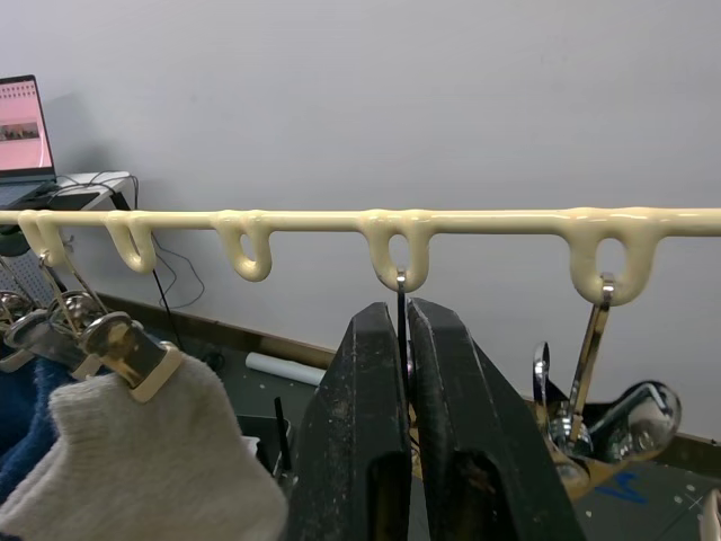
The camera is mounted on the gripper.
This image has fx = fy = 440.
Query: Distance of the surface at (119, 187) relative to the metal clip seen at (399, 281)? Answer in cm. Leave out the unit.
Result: 101.4
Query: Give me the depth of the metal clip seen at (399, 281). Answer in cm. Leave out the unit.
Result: 10.9
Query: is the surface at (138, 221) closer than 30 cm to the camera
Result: yes
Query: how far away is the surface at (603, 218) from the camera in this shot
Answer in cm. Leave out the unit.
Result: 8.8
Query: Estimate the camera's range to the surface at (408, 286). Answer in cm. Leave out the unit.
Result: 10.8
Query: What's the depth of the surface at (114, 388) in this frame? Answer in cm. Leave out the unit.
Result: 13.8
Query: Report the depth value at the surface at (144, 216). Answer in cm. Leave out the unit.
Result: 13.0
